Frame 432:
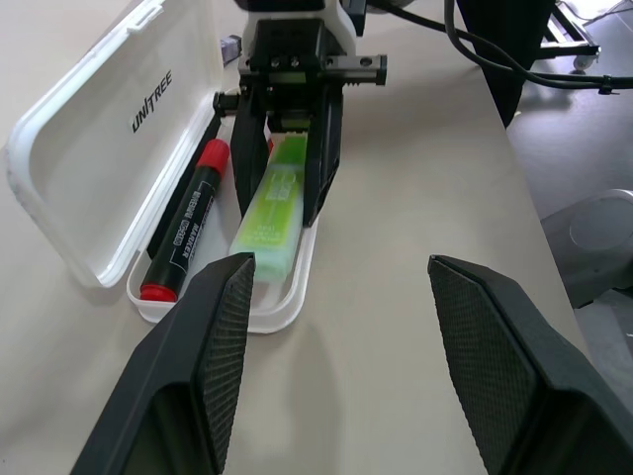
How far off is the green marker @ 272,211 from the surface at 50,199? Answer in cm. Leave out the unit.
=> 8.2
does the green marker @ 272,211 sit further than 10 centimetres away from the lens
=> Yes
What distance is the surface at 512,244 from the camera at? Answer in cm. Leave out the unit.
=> 19.9
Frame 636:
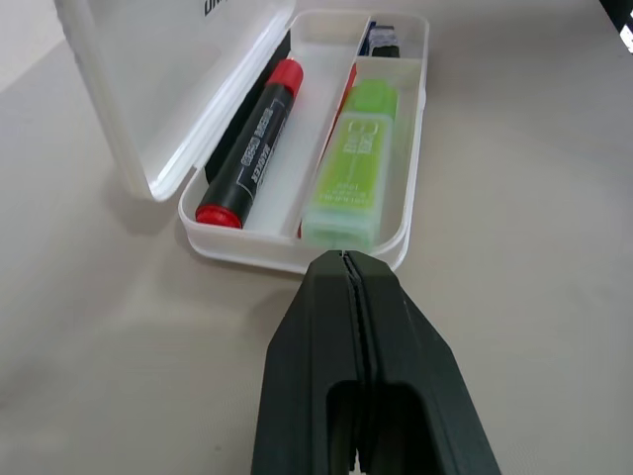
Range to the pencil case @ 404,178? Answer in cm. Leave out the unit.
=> 16.0
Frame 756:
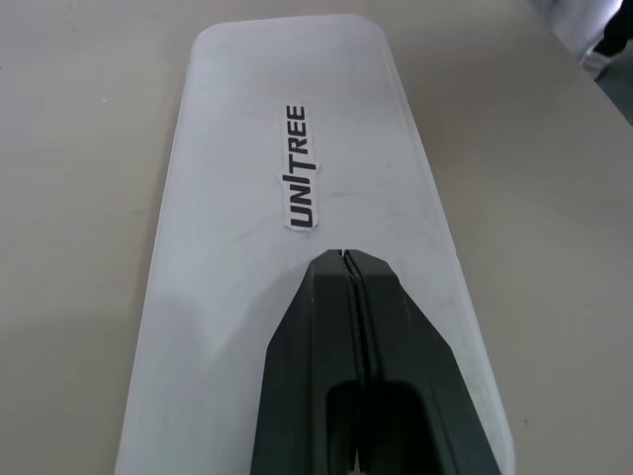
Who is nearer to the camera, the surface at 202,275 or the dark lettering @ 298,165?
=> surface at 202,275
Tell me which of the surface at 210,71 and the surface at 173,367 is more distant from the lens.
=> surface at 210,71
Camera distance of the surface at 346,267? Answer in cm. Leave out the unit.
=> 8.2
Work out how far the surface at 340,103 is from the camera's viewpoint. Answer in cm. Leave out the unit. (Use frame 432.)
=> 19.7
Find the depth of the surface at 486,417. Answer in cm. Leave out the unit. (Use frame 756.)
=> 8.1
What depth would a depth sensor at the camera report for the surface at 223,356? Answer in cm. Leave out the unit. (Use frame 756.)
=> 8.9
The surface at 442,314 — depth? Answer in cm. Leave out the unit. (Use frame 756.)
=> 9.2
